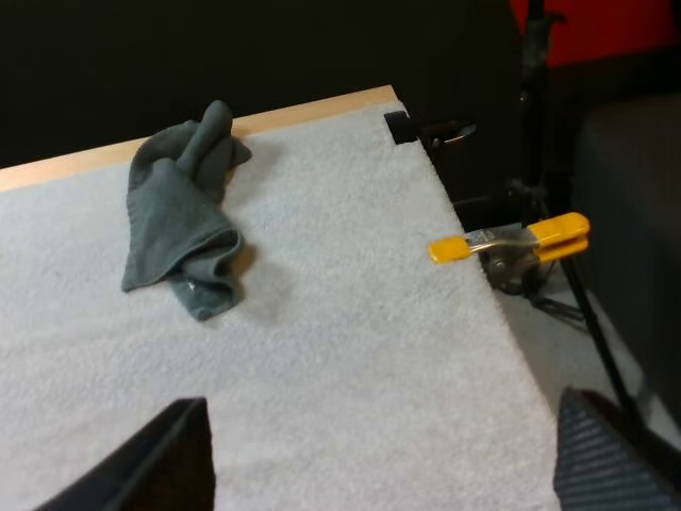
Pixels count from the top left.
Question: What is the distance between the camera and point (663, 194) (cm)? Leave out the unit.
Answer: 95

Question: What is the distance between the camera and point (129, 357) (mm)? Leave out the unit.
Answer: 552

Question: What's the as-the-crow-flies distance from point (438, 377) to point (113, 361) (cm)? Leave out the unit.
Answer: 27

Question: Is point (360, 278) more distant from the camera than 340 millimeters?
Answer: yes

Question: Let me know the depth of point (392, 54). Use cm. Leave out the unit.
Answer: 107

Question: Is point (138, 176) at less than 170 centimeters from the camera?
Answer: yes

